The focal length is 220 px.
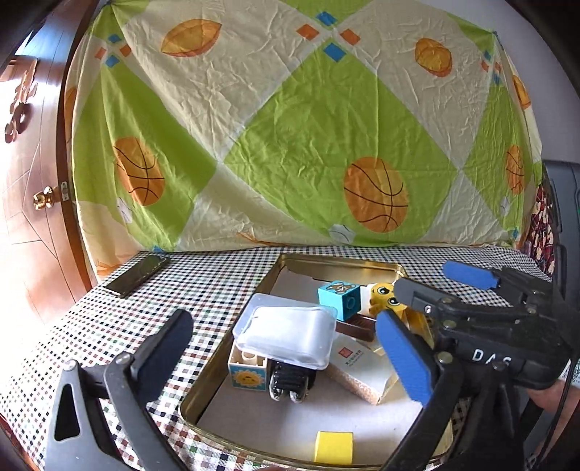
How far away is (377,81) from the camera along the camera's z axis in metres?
0.326

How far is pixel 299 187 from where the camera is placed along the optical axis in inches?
16.49

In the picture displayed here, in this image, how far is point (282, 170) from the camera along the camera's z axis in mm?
404

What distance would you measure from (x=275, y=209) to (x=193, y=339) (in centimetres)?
30.0

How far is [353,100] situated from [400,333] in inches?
16.70

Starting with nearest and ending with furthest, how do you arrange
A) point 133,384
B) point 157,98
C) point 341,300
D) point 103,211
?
1. point 133,384
2. point 341,300
3. point 157,98
4. point 103,211

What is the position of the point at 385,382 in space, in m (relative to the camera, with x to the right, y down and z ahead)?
(0.087, 0.115, 0.149)

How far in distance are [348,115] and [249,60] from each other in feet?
0.731

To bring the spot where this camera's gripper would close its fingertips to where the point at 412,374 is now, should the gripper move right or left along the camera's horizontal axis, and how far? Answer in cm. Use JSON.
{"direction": "right", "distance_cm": 5.0}

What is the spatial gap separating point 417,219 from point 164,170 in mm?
565

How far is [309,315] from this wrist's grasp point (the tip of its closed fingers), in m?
0.057

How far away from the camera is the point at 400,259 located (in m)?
0.427

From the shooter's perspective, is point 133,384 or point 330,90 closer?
point 133,384

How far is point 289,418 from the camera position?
0.145 m

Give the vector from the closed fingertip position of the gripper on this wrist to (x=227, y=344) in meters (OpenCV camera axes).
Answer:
(-0.051, 0.054, 0.055)

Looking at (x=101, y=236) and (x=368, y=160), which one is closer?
(x=368, y=160)

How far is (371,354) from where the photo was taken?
0.182m

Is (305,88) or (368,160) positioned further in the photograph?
(368,160)

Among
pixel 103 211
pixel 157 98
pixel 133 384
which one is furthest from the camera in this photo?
pixel 103 211

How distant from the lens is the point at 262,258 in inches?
17.96

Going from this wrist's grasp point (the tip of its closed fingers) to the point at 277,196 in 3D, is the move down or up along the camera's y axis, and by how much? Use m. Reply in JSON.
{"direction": "up", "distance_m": 0.136}

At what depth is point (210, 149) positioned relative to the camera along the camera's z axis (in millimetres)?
392

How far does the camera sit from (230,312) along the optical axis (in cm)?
29.8

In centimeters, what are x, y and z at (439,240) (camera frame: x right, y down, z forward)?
(39.7, -1.9, 46.5)

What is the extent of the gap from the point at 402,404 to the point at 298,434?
0.323ft

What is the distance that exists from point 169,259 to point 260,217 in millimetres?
222

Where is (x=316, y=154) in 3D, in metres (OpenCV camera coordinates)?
(0.062, -0.175, 0.389)
